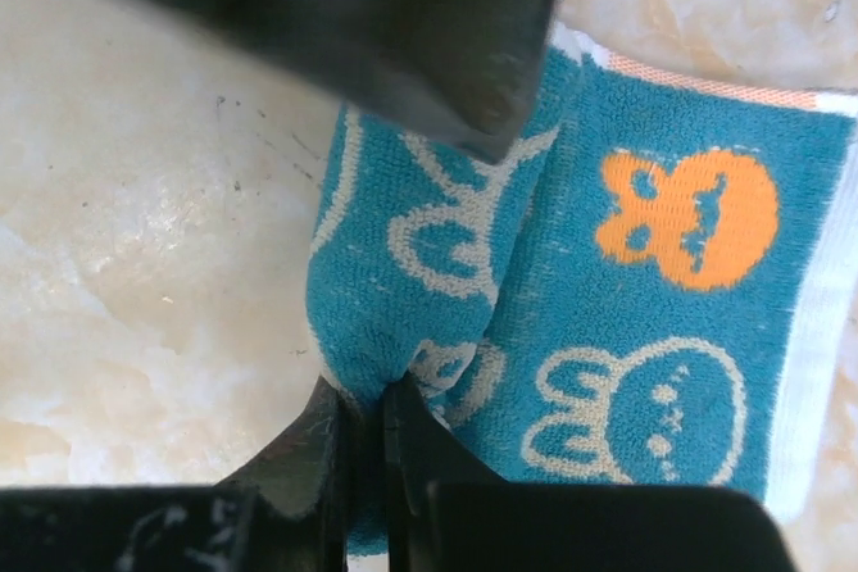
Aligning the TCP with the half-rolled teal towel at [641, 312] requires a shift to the right.
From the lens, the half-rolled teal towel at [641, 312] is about 15.5 centimeters away.
